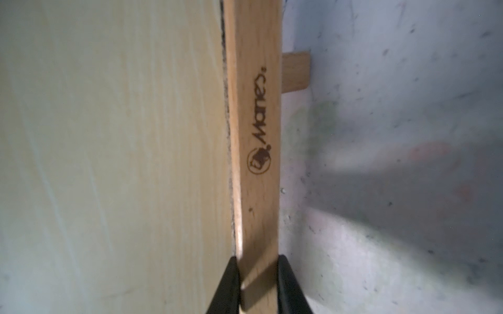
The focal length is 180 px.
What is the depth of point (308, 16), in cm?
9.9
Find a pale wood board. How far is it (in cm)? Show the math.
Position in the image: (259, 216)
Endpoints: (231, 156), (279, 156)
Apparent span = 279 - 231 = 48 px
Actual span ≈ 2.0 cm
Distance = focal length · actual span / apparent span = 180 · 2.0 / 48 = 7.5 cm
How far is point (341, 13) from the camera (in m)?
0.088
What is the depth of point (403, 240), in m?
0.086
